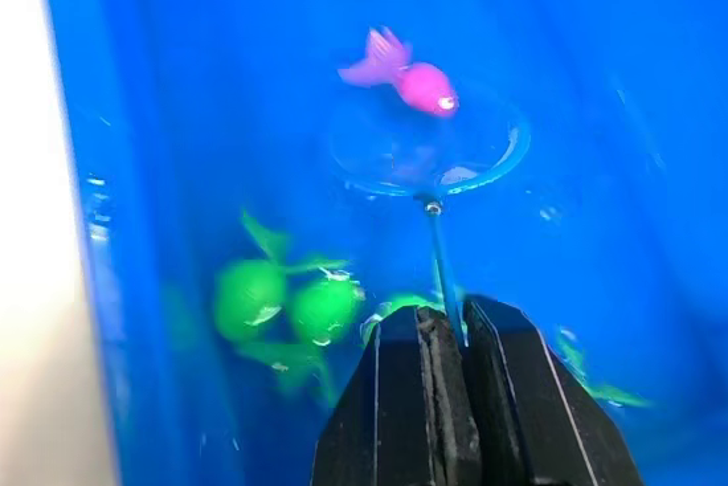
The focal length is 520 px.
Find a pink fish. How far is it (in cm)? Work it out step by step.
Location: (407, 81)
Edges: (367, 56), (447, 117)
Size in pixels = sqrt((447 - 367)^2 + (117 - 56)^2) = 101 px
Real size ≈ 3.7 cm
Distance = focal length * real size / size in pixels = 520 * 3.7 / 101 = 19.0 cm
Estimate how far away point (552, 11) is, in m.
0.208
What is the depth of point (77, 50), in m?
0.099
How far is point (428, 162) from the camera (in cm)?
17.6
